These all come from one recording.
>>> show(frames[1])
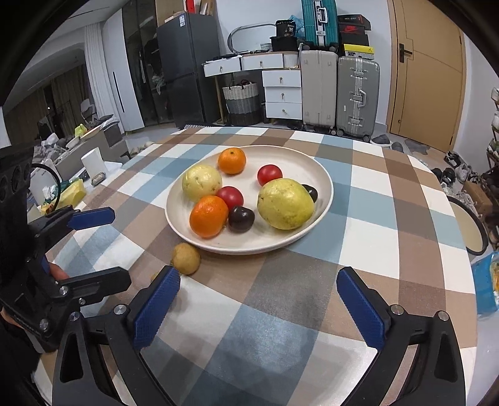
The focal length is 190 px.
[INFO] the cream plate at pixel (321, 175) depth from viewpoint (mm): 228
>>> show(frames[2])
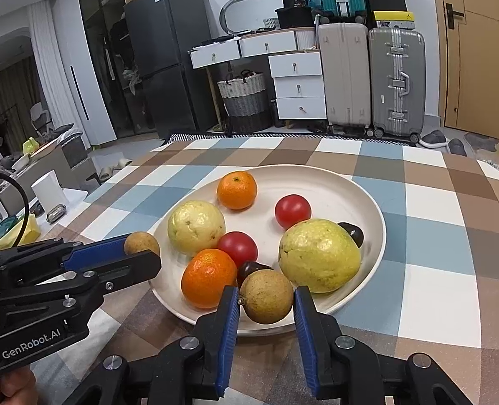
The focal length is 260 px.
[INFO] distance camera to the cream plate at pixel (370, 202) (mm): 201
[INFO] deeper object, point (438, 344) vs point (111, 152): point (111, 152)
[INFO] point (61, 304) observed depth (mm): 86
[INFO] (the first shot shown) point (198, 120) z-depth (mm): 2155
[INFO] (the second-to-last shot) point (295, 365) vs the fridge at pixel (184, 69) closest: point (295, 365)
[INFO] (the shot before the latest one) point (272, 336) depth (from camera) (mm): 122
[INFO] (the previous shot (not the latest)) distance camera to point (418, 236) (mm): 169
